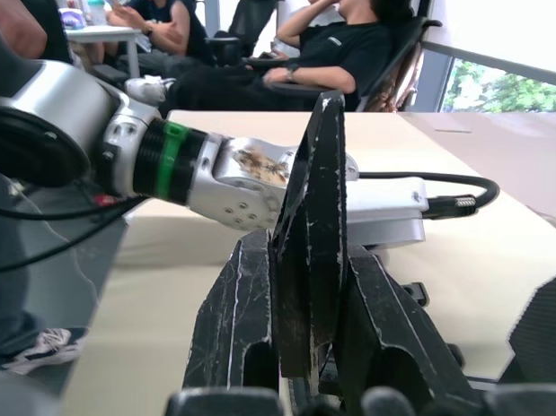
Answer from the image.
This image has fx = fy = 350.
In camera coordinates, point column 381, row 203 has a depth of 14.2 centimetres.
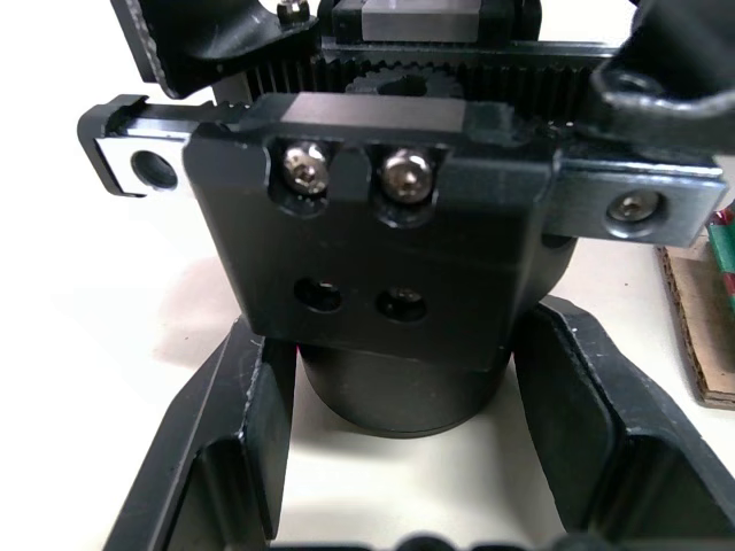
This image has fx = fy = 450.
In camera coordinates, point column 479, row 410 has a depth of 9.1 centimetres.
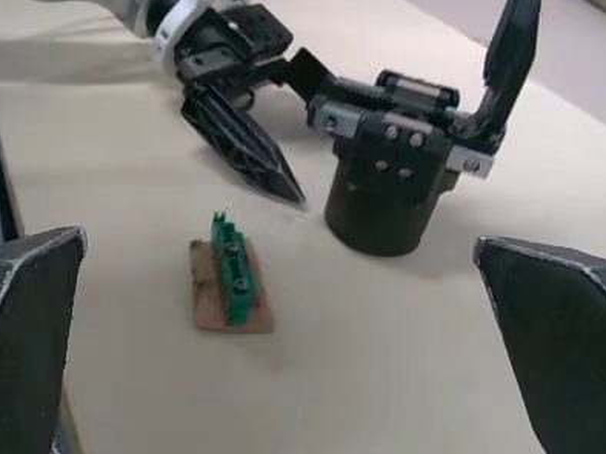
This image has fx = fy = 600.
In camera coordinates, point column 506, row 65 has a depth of 22.9 centimetres.
